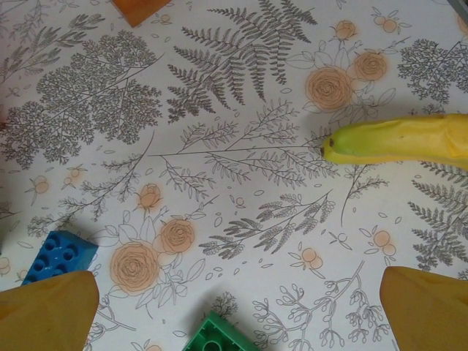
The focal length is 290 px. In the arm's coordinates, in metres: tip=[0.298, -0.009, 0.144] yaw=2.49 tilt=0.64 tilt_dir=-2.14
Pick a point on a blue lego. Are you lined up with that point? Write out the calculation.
Blue lego: pixel (66, 252)
Going straight down, the gripper lands at: (248, 255)
Gap right in the picture ≈ -0.132 m
Gap up in the picture ≈ 0.005 m
Picture right, in the arm's axes = (cos(yaw), sin(yaw)) = (cos(2.49), sin(2.49)) = (-0.795, 0.606)
Picture up, in the arm's axes = (-sin(yaw), cos(yaw)) = (-0.606, -0.795)
Move = gap right × picture right + gap up × picture up = -0.132 × (-0.795, 0.606) + 0.005 × (-0.606, -0.795) = (0.102, -0.084) m
Goal = tip + move = (0.298, -0.009) + (0.102, -0.084) = (0.400, -0.093) m
Distance to move = √(0.102² + (-0.084)²) = 0.132 m
Lined up (within 0.02 m)? 0.132 ≥ 0.02, so no
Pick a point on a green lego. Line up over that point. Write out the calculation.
Green lego: pixel (216, 336)
Going straight down, the gripper lands at: (248, 255)
Gap right in the picture ≈ -0.024 m
Gap up in the picture ≈ -0.053 m
Picture right, in the arm's axes = (cos(yaw), sin(yaw)) = (cos(2.49), sin(2.49)) = (-0.795, 0.606)
Picture up, in the arm's axes = (-sin(yaw), cos(yaw)) = (-0.606, -0.795)
Move = gap right × picture right + gap up × picture up = -0.024 × (-0.795, 0.606) + (-0.053) × (-0.606, -0.795) = (0.051, 0.028) m
Goal = tip + move = (0.298, -0.009) + (0.051, 0.028) = (0.349, 0.019) m
Distance to move = √(0.051² + 0.028²) = 0.058 m
Lined up already (within 0.02 m)? 0.058 ≥ 0.02, so no
